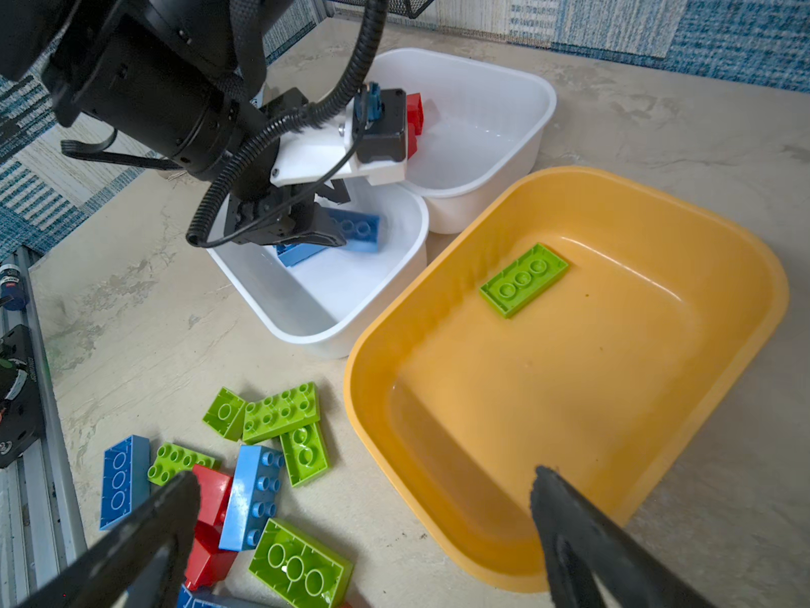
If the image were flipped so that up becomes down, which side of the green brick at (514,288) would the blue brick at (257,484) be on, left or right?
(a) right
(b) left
b
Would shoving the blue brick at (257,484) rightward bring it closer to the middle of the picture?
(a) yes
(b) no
a
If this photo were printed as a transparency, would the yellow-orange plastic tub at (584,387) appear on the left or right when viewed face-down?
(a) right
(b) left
b
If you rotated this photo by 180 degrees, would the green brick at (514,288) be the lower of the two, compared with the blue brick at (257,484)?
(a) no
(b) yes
b
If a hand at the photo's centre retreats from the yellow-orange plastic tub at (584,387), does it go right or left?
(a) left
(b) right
a
